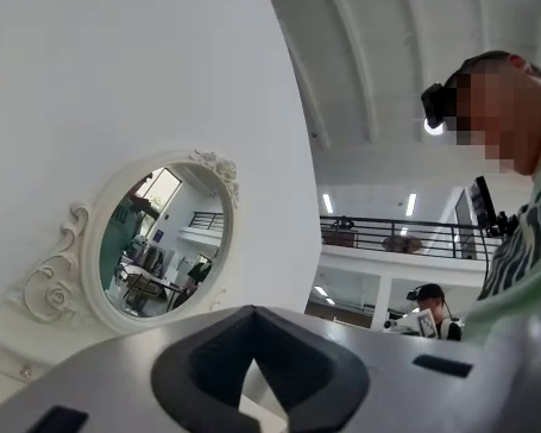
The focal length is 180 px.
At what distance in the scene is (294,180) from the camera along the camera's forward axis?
1.312m

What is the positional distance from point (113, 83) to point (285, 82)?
1.222m

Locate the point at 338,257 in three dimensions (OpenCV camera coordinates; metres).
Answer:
(1.504, 0.898, 3.829)

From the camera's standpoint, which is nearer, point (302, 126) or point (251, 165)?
point (251, 165)

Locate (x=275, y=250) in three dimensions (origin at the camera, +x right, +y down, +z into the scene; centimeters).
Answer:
(3.1, 21.1, 110.4)

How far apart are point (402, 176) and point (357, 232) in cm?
278.5

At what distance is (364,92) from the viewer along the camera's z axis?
4.033 meters

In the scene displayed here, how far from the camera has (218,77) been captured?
0.635 meters

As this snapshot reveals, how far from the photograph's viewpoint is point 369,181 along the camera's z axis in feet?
17.625

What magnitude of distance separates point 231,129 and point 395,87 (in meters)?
5.492

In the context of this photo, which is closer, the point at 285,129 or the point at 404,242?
the point at 285,129

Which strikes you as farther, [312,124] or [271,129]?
[312,124]

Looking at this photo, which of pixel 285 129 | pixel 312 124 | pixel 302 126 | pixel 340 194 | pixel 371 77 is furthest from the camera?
pixel 340 194

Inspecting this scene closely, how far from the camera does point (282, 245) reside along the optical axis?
3.914 ft

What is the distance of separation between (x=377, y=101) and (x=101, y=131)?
5.963m

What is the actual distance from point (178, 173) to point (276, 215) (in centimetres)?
66.2

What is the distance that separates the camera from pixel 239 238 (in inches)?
31.51

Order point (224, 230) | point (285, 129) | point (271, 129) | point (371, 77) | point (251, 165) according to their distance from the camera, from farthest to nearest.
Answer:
point (371, 77) → point (285, 129) → point (271, 129) → point (251, 165) → point (224, 230)

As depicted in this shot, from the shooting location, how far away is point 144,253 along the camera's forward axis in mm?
472

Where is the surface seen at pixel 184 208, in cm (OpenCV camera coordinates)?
(-30.3, -2.8, 59.2)

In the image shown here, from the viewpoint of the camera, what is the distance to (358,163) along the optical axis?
5.489 metres

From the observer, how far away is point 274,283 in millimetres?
1122

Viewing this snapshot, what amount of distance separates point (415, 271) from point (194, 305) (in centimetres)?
391.3
